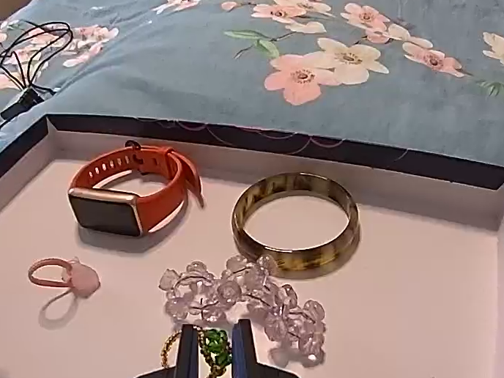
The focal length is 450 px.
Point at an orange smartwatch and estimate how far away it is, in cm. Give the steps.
Pixel: (108, 211)
Edge pixels: (78, 222), (185, 156)
Size in pixels = √((185 − 78)² + (222 − 156)²) = 126 px
Actual size ≈ 6.9 cm
Distance from the camera = focal length × actual size ÷ size in pixels = 450 × 6.9 ÷ 126 = 24.6 cm
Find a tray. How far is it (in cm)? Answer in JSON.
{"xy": [430, 316], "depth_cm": 16.9}
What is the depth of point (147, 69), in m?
0.503
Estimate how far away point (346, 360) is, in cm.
16.3
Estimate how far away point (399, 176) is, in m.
0.210
